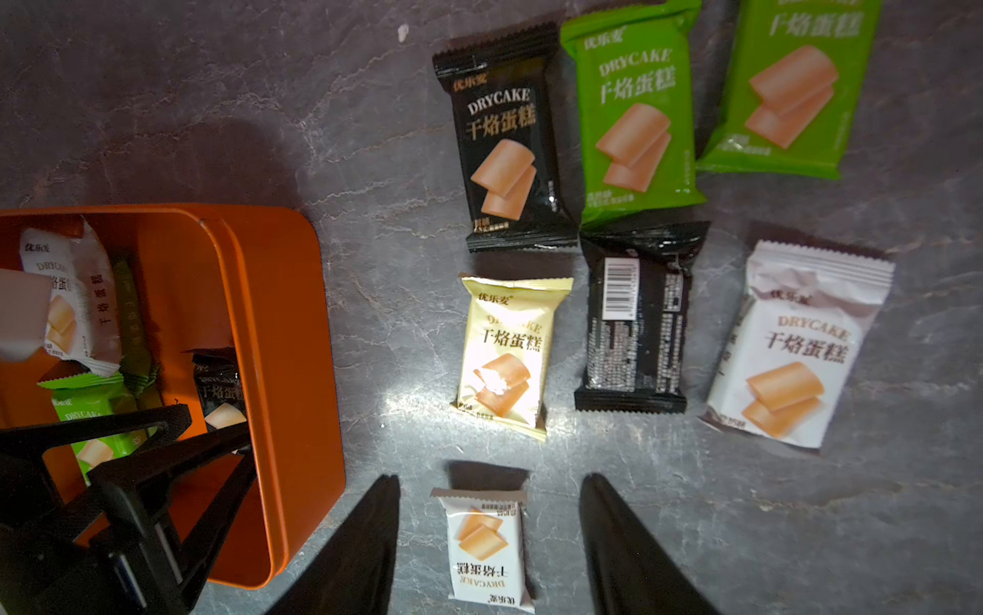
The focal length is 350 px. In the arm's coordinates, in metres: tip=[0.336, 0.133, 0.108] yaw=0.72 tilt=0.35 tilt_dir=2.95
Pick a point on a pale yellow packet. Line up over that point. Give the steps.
Pale yellow packet: at (506, 351)
Going straight down, the gripper lands at: (523, 377)
Gap right in the picture ≈ -0.009 m
Gap up in the picture ≈ 0.012 m
Picture right, in the arm's axes = (cos(yaw), sin(yaw)) = (cos(0.72), sin(0.72)) = (0.752, 0.659)
Picture up, in the arm's axes = (-sin(yaw), cos(yaw)) = (-0.659, 0.752)
Move = gap right × picture right + gap up × picture up = -0.009 × (0.752, 0.659) + 0.012 × (-0.659, 0.752) = (-0.015, 0.003) m
Goal = tip + move = (0.336, 0.133) + (-0.015, 0.003) = (0.321, 0.136) m
Length of the move = √((-0.015)² + 0.003²) = 0.015 m
Lined up already (within 0.02 m)? 0.015 < 0.02, so yes
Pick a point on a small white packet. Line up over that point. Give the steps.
Small white packet: at (487, 554)
Going straight down, the gripper lands at: (523, 377)
Gap right in the picture ≈ -0.019 m
Gap up in the picture ≈ -0.106 m
Picture right, in the arm's axes = (cos(yaw), sin(yaw)) = (cos(0.72), sin(0.72)) = (0.752, 0.659)
Picture up, in the arm's axes = (-sin(yaw), cos(yaw)) = (-0.659, 0.752)
Move = gap right × picture right + gap up × picture up = -0.019 × (0.752, 0.659) + (-0.106) × (-0.659, 0.752) = (0.056, -0.092) m
Goal = tip + move = (0.336, 0.133) + (0.056, -0.092) = (0.392, 0.041) m
Length of the move = √(0.056² + (-0.092)²) = 0.108 m
Lined up already (within 0.02 m)? 0.108 ≥ 0.02, so no
